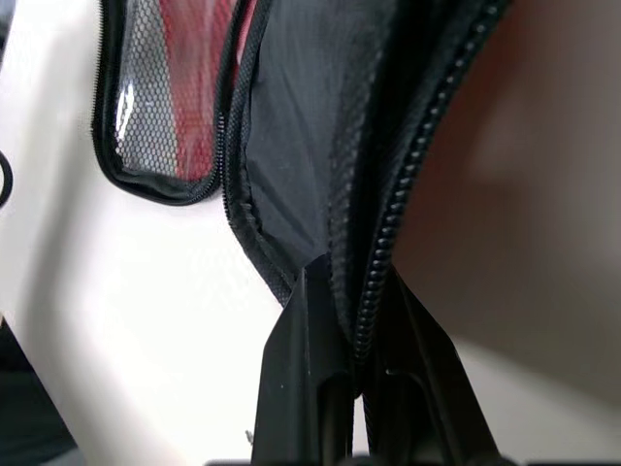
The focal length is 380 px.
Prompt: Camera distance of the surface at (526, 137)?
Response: 91 millimetres.

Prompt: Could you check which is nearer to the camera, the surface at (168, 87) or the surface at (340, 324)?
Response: The surface at (340, 324).

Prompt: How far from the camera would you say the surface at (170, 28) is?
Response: 191 millimetres.

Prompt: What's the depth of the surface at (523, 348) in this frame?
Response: 90 millimetres.

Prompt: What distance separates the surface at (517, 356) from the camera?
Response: 90 millimetres.

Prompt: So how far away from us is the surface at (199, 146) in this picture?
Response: 177 millimetres.

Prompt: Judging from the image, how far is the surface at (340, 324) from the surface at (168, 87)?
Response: 176 millimetres.

